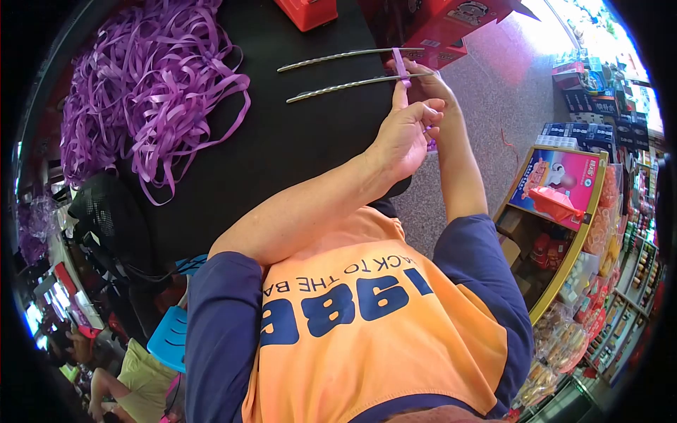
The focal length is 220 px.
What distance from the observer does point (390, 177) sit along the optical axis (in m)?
0.26

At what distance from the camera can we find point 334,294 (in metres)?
0.21

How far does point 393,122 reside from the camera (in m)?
0.23

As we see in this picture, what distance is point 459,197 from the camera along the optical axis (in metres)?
0.34

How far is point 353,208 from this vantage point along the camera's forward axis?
0.26 metres

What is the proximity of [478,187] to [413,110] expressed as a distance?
0.654 feet

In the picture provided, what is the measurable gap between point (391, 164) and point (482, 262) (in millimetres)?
174

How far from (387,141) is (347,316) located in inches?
7.43

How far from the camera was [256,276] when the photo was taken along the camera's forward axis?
0.755 feet

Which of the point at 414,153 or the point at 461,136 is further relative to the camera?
the point at 461,136

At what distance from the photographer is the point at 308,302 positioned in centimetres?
20.4

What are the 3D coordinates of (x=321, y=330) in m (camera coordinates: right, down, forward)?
(-0.019, 0.110, 0.176)

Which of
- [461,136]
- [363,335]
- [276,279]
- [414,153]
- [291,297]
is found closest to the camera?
[363,335]

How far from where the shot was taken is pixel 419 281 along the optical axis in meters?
0.22

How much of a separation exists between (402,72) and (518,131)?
5.319 ft

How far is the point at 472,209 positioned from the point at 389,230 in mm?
166

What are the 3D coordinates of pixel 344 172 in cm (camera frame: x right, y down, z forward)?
(0.3, -4.3, 24.8)

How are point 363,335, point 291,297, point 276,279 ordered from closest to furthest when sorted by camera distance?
1. point 363,335
2. point 291,297
3. point 276,279

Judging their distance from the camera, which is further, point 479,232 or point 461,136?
point 461,136

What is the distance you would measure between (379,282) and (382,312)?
0.04 meters

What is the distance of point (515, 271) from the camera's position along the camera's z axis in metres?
1.10

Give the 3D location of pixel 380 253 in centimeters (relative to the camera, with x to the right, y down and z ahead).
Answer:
(4.9, 5.7, 27.2)
